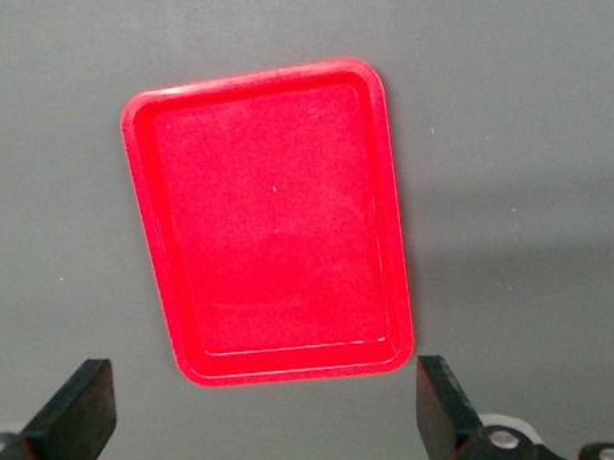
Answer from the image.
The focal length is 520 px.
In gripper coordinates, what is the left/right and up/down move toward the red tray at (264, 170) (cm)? Left 2.8 cm, then up 5.5 cm
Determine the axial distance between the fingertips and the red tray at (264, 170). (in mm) 385 mm
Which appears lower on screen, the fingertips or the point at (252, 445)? The point at (252, 445)
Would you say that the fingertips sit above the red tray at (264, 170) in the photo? No
